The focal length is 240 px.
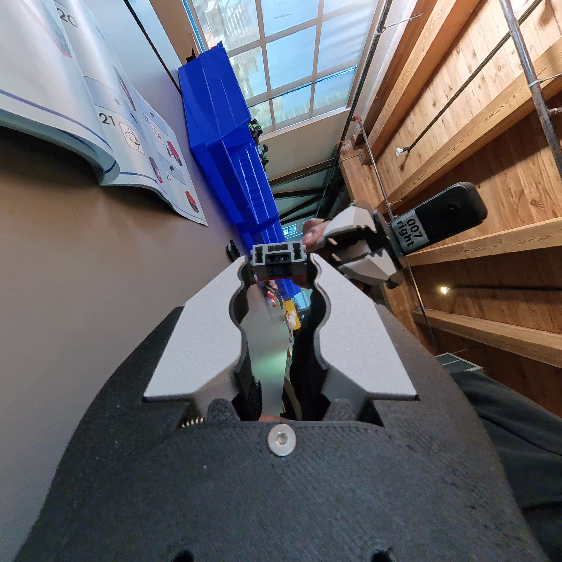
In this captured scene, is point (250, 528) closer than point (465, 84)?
Yes

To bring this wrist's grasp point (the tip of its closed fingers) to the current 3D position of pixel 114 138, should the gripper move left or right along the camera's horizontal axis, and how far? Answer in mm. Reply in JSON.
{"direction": "left", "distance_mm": 101}

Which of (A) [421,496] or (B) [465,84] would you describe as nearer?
(A) [421,496]

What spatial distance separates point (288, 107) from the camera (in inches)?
151.81

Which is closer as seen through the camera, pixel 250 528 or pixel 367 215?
pixel 250 528

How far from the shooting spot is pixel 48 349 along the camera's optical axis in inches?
3.22

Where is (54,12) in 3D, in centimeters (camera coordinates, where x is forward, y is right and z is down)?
(10.5, -10.1, -12.0)

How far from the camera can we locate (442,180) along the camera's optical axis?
11.382 feet

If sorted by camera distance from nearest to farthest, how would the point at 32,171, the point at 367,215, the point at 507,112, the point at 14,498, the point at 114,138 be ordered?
the point at 14,498
the point at 32,171
the point at 114,138
the point at 367,215
the point at 507,112

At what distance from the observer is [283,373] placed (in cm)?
53.7

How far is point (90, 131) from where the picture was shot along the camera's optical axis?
0.101m

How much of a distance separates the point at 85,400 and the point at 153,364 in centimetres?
4.4

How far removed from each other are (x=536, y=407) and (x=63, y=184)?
497 millimetres

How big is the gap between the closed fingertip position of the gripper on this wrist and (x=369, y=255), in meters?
0.070

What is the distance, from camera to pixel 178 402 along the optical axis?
0.061 metres

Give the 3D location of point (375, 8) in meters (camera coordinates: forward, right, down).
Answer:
(2.711, 1.085, -3.138)

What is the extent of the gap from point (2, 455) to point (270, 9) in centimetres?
372.2

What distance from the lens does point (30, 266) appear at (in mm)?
85

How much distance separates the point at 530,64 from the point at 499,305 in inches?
107.26

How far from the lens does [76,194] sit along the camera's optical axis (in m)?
0.116

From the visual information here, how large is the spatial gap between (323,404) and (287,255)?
280 millimetres

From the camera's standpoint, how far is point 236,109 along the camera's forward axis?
1.191 ft

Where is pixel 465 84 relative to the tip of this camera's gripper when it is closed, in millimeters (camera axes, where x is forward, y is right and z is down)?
(2411, 2009, -2120)

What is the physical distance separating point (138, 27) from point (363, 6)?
3801 millimetres

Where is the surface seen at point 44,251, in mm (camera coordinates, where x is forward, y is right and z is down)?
(91, -92, -11)

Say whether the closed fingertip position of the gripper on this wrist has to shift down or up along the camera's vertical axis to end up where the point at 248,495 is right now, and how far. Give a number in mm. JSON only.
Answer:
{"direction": "down", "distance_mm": 55}

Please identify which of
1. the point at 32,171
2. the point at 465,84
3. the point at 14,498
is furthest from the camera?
the point at 465,84
